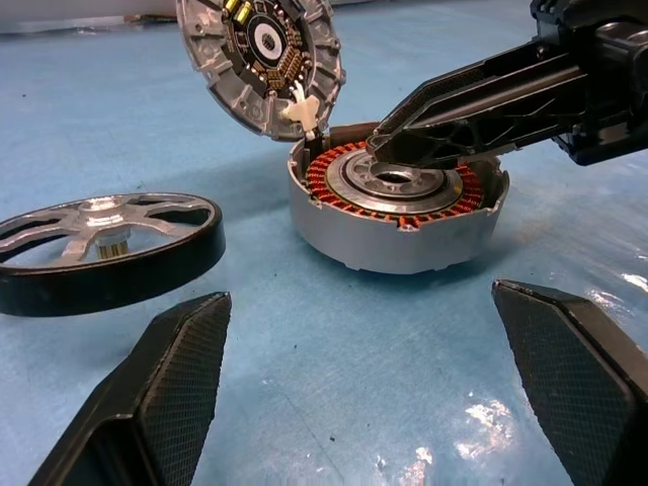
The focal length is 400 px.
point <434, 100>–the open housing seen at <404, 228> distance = 2 inches
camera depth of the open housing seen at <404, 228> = 6 inches
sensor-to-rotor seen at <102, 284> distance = 4 inches
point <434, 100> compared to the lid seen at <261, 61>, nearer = Point <434, 100>
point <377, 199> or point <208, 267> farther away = Point <377, 199>
